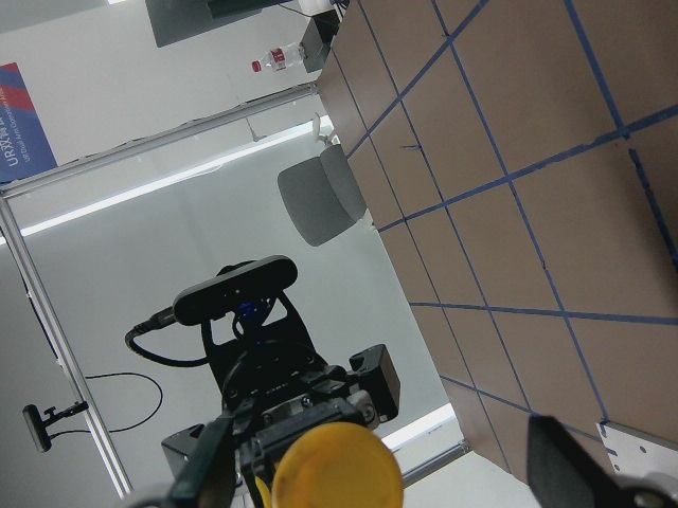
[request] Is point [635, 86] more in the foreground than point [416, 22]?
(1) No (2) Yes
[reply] (2)
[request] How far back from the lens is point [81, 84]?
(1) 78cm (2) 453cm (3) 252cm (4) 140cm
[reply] (3)
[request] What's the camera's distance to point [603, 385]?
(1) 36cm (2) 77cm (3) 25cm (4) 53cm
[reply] (2)
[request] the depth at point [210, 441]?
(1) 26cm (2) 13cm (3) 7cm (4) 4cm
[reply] (2)
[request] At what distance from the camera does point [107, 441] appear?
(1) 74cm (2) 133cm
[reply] (2)
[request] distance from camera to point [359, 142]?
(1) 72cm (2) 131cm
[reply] (2)
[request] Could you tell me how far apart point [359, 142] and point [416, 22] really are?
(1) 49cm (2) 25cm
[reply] (1)
